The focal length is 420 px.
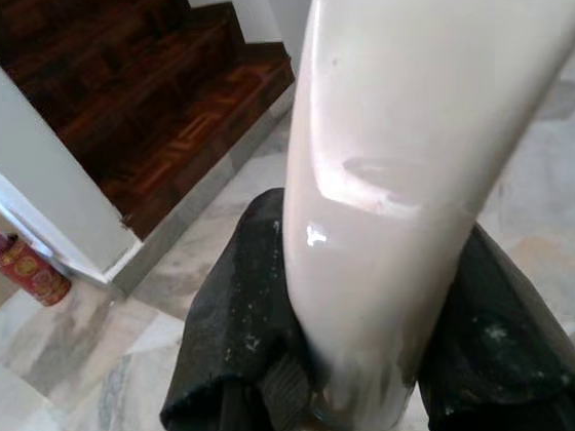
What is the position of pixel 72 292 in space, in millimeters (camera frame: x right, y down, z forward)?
(-640, 231, 1258)

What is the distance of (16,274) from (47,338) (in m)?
0.193

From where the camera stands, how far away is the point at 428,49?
0.069 metres

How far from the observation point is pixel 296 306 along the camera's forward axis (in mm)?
67

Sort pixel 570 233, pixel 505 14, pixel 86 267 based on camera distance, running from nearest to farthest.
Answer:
pixel 505 14 → pixel 570 233 → pixel 86 267

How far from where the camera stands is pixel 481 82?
0.068 meters

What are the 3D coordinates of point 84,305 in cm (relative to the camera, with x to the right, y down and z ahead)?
(-57.9, 25.6, 120.5)

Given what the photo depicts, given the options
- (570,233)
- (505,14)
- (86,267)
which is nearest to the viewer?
(505,14)

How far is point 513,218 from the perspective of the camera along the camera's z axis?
94.0 centimetres

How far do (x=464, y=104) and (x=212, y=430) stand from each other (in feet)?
0.246

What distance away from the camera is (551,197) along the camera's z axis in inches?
37.22

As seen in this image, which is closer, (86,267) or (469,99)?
(469,99)

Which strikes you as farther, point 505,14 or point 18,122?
point 18,122

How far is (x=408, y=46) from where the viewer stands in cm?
7.0

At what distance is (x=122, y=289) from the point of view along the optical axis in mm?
1151

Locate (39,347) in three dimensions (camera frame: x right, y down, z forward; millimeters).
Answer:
(-671, 357, 1148)

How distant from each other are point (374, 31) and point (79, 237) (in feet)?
3.619

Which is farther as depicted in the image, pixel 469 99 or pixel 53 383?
pixel 53 383

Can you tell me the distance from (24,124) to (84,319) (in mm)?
551

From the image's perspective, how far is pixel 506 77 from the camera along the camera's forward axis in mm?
67

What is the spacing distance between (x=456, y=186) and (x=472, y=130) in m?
0.010

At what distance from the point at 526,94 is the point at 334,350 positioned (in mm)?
54

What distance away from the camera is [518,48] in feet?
0.213
